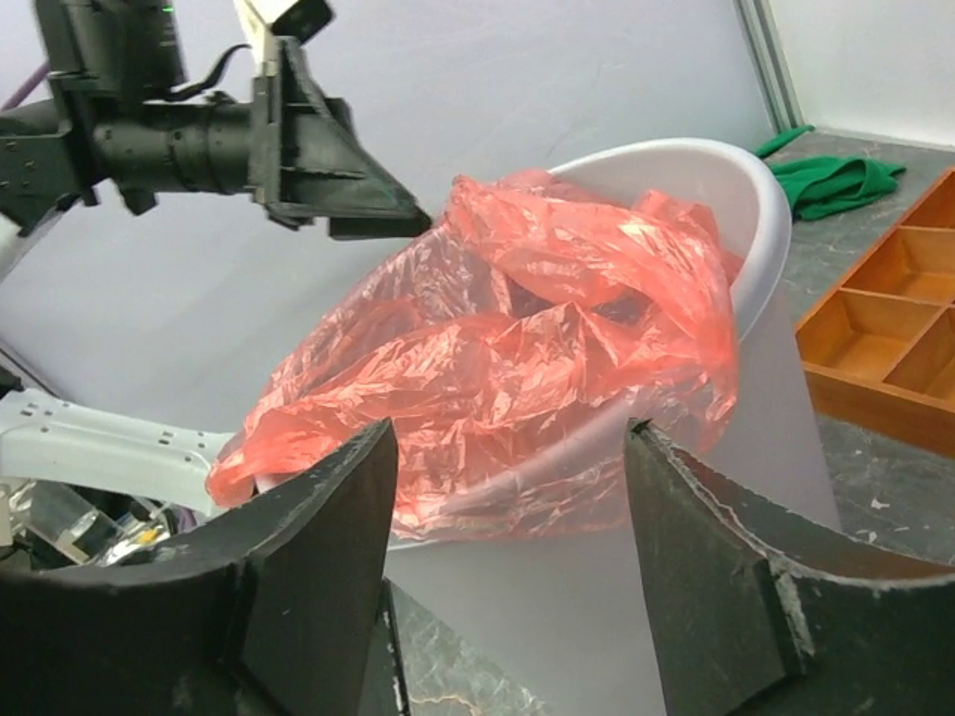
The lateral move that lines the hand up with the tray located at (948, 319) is 302 mm right.
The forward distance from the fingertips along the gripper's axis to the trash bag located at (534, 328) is 50 mm.
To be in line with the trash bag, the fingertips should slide 7 mm right.
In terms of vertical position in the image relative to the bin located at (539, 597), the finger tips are further up.
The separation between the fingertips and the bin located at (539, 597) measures 122 mm.
